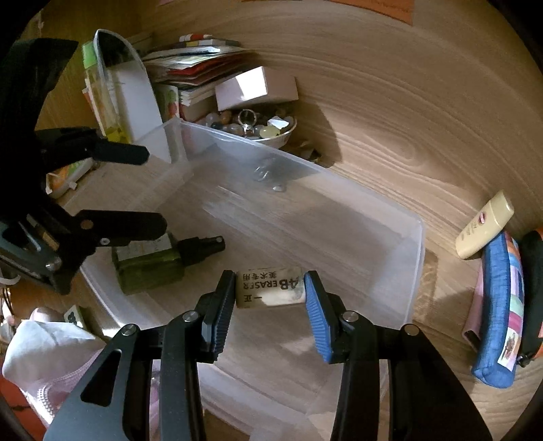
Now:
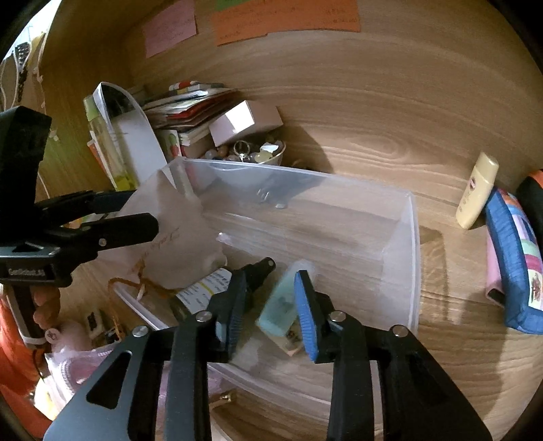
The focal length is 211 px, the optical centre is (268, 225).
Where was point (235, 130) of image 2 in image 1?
[243, 96]
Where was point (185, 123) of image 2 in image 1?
[188, 81]
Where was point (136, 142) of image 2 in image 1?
[133, 94]
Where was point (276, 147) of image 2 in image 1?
[285, 123]
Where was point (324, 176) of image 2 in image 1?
[333, 175]
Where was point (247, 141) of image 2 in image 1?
[254, 111]
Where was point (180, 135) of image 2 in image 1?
[181, 92]
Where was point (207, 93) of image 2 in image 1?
[219, 51]
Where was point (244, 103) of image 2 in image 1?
[260, 70]
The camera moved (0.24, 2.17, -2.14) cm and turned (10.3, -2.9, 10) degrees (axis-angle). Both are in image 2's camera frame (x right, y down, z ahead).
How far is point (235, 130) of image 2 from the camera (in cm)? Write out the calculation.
In image 1: (243, 96)
Lens distortion: too large to triangulate
Estimated depth ≈ 23.5 cm
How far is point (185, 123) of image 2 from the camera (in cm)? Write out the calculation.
In image 1: (188, 81)
Lens distortion: too large to triangulate
Estimated depth ≈ 22.7 cm
